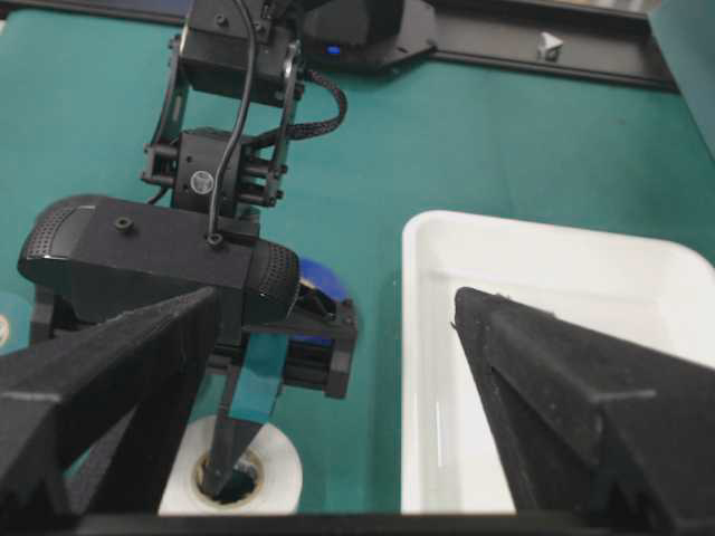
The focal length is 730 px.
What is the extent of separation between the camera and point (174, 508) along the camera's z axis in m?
0.351

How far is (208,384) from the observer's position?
42.3 cm

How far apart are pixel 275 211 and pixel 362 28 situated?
24.5cm

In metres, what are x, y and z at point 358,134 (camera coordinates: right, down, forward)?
(0.004, -0.124, 0.625)

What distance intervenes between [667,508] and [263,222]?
46.4 centimetres

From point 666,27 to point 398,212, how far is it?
0.446 metres

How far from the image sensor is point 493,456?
412 millimetres

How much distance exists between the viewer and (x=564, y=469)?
11.9 centimetres

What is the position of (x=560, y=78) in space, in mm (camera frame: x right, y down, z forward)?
(214, -207, 750)

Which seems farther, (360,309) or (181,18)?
(181,18)

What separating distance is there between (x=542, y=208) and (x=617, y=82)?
0.830 feet

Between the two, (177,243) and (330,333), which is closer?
(177,243)

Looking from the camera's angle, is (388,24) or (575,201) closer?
(575,201)

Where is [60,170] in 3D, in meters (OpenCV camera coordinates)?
(-0.218, -0.081, 0.539)

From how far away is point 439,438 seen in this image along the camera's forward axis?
1.363ft

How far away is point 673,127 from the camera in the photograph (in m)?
0.712

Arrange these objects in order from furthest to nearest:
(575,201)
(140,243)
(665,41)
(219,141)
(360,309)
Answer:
(665,41) → (575,201) → (360,309) → (219,141) → (140,243)

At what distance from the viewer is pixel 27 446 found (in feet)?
0.259

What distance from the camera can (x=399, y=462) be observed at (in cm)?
40.2

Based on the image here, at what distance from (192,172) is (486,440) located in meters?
0.243

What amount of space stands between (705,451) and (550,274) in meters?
0.449

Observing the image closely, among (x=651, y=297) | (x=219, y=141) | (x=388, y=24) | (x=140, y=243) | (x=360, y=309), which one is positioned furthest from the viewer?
(x=388, y=24)

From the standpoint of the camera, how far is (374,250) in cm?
52.3
